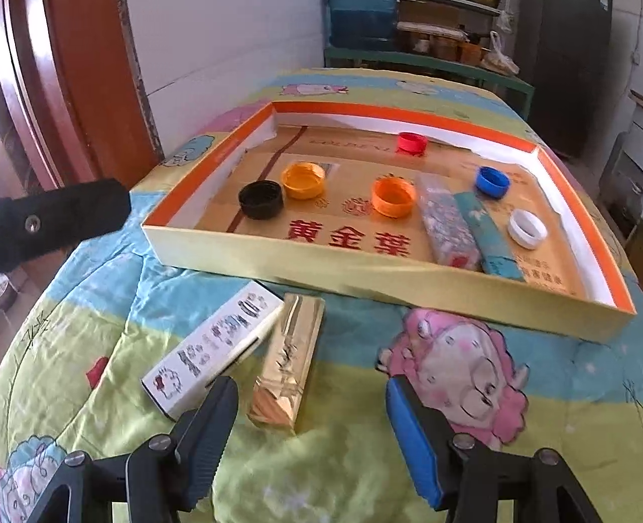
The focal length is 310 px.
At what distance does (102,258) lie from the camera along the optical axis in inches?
7.47

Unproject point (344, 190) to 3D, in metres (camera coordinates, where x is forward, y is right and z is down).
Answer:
(0.222, 0.017, -0.052)

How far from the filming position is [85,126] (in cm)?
20.2

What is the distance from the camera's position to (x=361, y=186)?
0.738 feet

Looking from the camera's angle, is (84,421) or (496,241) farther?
(496,241)

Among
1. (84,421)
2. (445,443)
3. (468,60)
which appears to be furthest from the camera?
(468,60)

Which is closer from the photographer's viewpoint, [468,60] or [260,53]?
[260,53]

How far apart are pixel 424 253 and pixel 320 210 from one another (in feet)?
0.244

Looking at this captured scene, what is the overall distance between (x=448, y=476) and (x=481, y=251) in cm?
14.3

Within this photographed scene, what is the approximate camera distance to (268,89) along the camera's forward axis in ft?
1.624

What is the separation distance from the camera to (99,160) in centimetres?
23.0

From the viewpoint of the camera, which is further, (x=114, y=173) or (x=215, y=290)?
(x=114, y=173)

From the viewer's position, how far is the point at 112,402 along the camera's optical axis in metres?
0.115

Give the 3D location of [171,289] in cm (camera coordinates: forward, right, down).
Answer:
(16.3, -8.6, 1.4)

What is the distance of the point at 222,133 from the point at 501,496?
1.275 feet

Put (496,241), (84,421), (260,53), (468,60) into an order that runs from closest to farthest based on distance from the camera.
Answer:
(84,421), (496,241), (260,53), (468,60)

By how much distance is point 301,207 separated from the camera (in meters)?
0.210

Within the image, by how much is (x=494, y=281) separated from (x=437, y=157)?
187mm

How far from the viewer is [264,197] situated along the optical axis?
8.04 inches

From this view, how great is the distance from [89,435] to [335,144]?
299mm

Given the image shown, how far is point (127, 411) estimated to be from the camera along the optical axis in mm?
113

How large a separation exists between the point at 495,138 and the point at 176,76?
1.212 feet

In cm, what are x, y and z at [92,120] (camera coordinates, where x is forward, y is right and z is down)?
(20.7, -20.9, -14.1)
